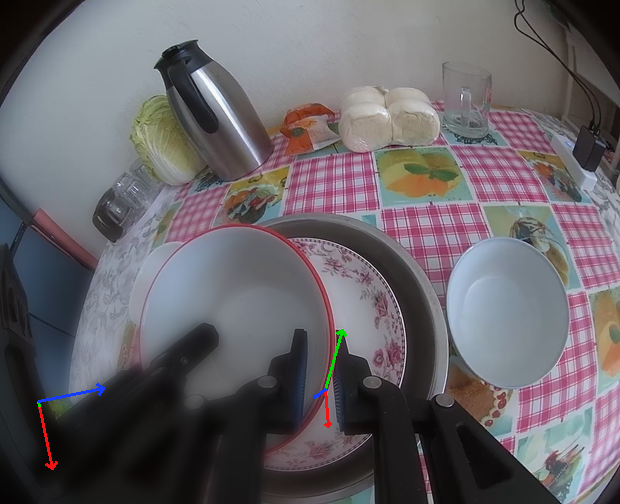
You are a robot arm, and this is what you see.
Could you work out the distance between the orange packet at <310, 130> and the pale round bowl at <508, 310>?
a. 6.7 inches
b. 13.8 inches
b. 13.8 inches
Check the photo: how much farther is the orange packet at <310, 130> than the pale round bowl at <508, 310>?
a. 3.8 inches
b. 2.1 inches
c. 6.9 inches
c. 6.9 inches
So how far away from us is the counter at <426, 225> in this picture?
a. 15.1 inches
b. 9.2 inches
b. 9.2 inches
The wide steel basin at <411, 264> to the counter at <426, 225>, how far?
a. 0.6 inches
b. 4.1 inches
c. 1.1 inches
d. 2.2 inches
b. 4.1 inches
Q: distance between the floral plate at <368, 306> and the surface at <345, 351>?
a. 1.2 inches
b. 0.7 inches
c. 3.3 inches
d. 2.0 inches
c. 3.3 inches
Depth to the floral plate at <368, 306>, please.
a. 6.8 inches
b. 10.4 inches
a. 6.8 inches
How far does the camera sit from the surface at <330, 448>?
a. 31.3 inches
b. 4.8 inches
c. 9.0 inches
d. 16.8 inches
b. 4.8 inches
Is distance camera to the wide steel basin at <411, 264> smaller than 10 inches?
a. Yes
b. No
a. Yes
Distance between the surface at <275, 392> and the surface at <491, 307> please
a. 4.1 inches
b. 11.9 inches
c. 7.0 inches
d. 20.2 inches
c. 7.0 inches
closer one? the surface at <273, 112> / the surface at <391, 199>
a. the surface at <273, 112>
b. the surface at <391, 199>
b. the surface at <391, 199>
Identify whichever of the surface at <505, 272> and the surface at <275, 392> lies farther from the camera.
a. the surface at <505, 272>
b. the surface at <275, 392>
a. the surface at <505, 272>
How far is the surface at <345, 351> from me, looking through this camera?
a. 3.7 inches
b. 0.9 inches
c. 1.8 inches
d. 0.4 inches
a. 3.7 inches
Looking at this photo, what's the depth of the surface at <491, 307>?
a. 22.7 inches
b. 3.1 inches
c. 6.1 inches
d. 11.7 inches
c. 6.1 inches
